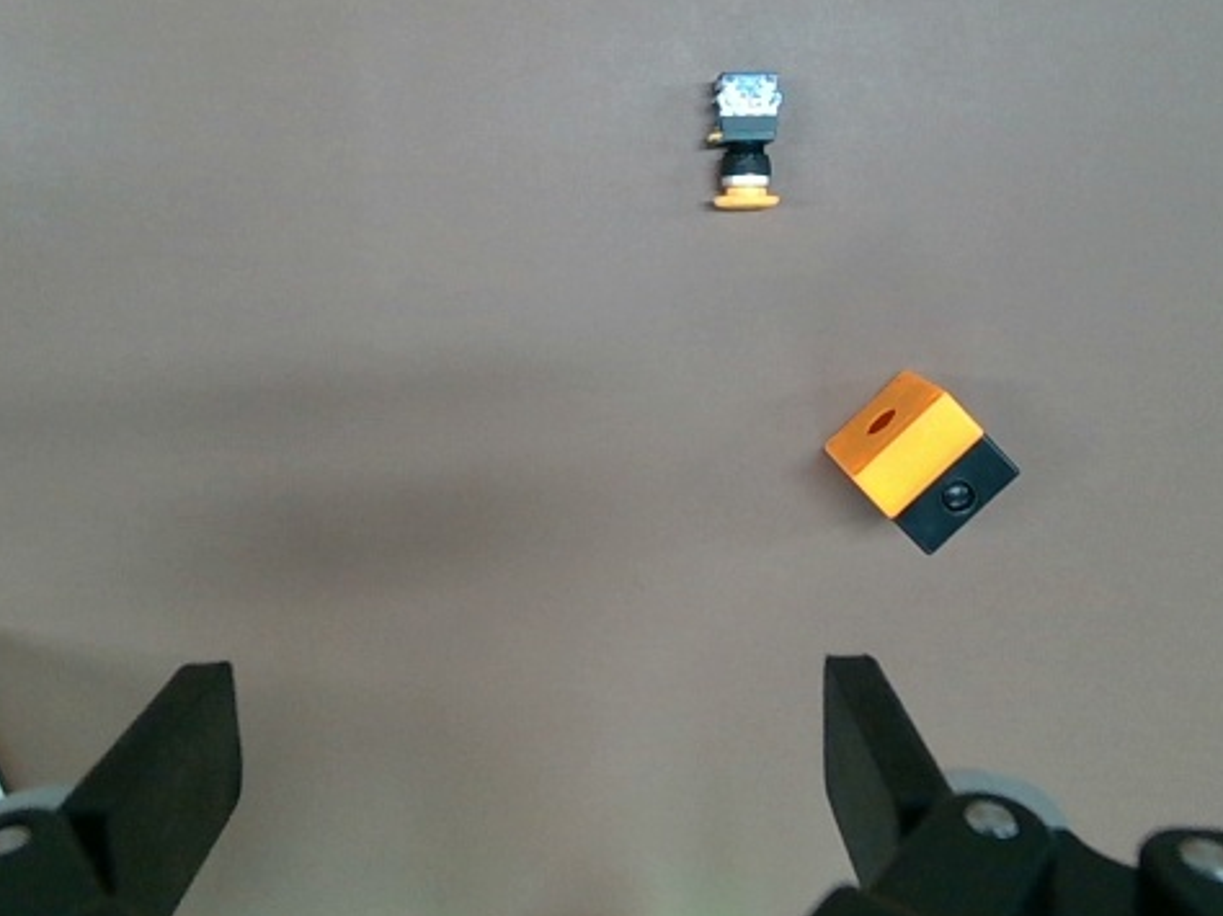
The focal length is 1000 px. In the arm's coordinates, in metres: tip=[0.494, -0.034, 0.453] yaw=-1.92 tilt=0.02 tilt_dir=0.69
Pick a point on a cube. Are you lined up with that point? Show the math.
Cube: pixel (922, 463)
Where the gripper would land: (583, 331)
Offset right in the image ≈ 0.188 m
Offset up in the image ≈ -0.068 m
Image right, in the arm's axes = (cos(yaw), sin(yaw)) = (cos(-1.92), sin(-1.92)) = (-0.342, -0.940)
Image up, in the arm's axes = (-sin(yaw), cos(yaw)) = (0.940, -0.342)
Move = offset right × image right + offset up × image up = 0.188 × (-0.342, -0.940) + (-0.068) × (0.940, -0.342) = (-0.128, -0.153) m
Goal = tip + move = (0.494, -0.034) + (-0.128, -0.153) = (0.366, -0.187) m
Length of the move = √((-0.128)² + (-0.153)²) = 0.199 m
Lined up (within 0.02 m)? 0.199 ≥ 0.02, so no
